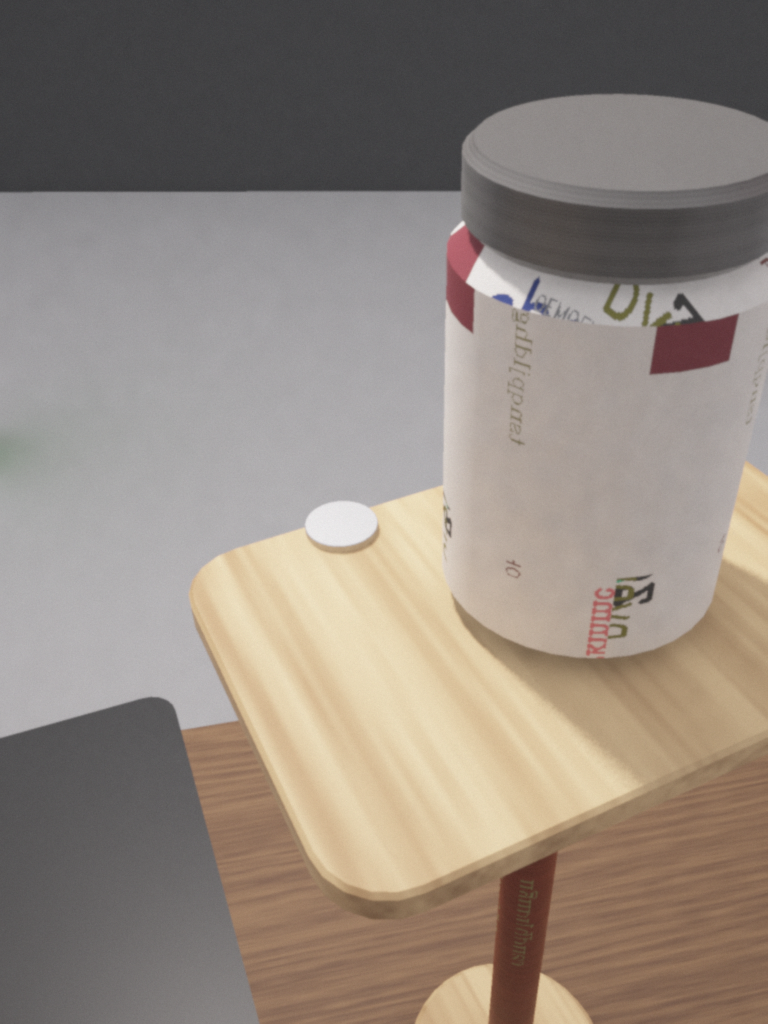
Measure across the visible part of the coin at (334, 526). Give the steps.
Actual size ≈ 1.8 cm
Endpoints: (305, 526), (377, 526)
Size in the image = 377 - 305 = 72 px
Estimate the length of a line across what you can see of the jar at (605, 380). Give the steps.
Actual size ≈ 10.9 cm
Endpoints: (601, 657), (610, 94)
Size in the image = √((610 - 601)² + (657 - 94)²) = 563 px
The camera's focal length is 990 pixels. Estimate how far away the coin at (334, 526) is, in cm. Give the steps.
Distance = focal length · actual size / size in the image = 990 · 1.8 / 72 = 24.8 cm
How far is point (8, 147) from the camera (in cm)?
340.2
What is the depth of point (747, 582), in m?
0.227
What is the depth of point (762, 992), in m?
0.387
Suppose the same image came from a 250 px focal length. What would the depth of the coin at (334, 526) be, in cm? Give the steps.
Distance = focal length · actual size / size in the image = 250 · 1.8 / 72 = 6.2 cm
